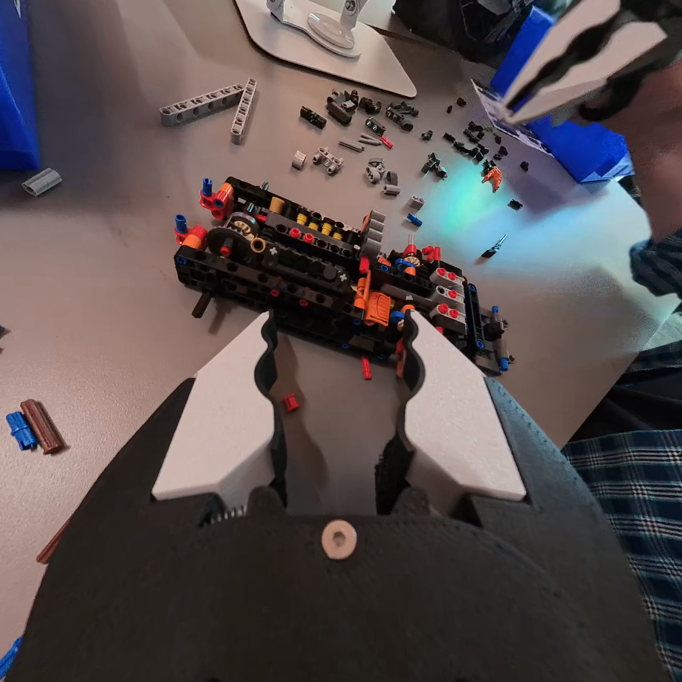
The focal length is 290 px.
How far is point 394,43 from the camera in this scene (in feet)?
1.479

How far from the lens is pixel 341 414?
0.540 feet

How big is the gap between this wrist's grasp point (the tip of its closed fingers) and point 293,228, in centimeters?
5.5

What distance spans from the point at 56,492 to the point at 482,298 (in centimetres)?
29.7

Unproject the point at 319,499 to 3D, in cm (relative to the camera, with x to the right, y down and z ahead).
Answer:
(-1.0, 7.9, 14.2)

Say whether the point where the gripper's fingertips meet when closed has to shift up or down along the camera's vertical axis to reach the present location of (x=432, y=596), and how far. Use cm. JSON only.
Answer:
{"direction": "down", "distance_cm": 5.4}

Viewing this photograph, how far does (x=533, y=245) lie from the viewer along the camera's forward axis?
341mm

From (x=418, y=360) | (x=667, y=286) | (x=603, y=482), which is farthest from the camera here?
(x=667, y=286)

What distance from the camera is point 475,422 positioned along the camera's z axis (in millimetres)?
75

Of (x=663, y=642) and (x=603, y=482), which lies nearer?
(x=663, y=642)

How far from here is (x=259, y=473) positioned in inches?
2.74

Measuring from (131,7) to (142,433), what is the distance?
38.3cm

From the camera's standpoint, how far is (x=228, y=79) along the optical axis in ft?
0.841

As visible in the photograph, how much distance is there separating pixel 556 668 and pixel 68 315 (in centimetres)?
19.3

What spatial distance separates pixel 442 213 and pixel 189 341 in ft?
0.885

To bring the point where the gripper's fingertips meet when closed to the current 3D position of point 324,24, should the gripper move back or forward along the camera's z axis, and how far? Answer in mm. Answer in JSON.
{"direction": "forward", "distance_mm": 202}

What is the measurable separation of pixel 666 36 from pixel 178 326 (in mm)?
385

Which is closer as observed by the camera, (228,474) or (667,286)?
(228,474)

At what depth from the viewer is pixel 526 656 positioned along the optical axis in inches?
1.49

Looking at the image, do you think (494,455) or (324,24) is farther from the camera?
(324,24)

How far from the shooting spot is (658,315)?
1.273 feet

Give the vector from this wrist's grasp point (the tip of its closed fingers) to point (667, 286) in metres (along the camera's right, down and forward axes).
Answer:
(0.398, -0.051, 0.197)

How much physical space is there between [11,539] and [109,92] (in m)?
0.266

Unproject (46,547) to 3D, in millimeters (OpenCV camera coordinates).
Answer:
(-103, 72, 101)

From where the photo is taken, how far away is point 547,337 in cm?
27.2

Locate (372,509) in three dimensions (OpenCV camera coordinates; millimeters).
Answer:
(16, 88, 149)

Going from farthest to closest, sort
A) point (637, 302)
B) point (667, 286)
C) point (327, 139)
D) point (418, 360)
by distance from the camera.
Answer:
point (637, 302) → point (667, 286) → point (327, 139) → point (418, 360)
